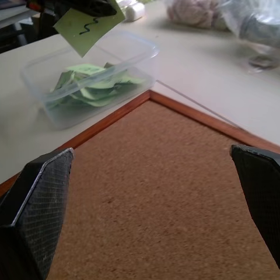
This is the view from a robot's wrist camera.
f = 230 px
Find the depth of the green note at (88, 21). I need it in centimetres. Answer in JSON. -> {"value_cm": 27.9}
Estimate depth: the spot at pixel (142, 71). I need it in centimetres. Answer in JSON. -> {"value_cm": 36.9}
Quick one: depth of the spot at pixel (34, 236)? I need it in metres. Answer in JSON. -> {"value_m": 0.061}
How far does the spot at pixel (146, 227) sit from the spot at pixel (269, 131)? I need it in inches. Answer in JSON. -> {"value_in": 6.6}
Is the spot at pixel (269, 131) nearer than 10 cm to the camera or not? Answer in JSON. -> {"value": false}
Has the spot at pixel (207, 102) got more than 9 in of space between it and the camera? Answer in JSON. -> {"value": true}
